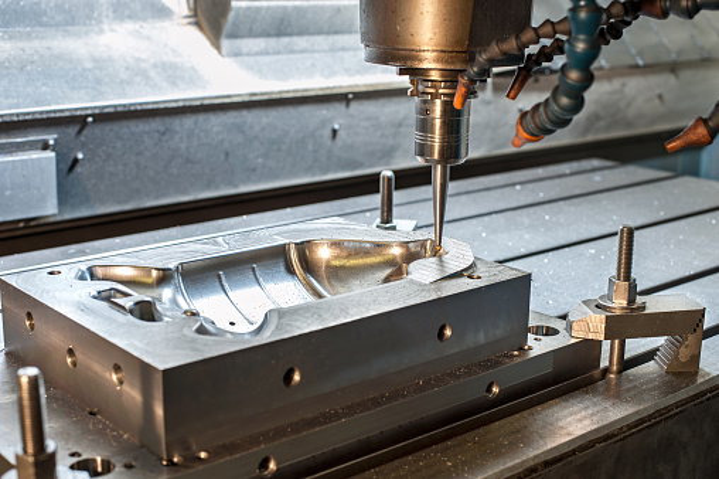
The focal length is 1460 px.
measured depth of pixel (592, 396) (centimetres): 146
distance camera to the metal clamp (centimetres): 151
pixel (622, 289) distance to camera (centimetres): 152
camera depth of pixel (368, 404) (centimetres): 133
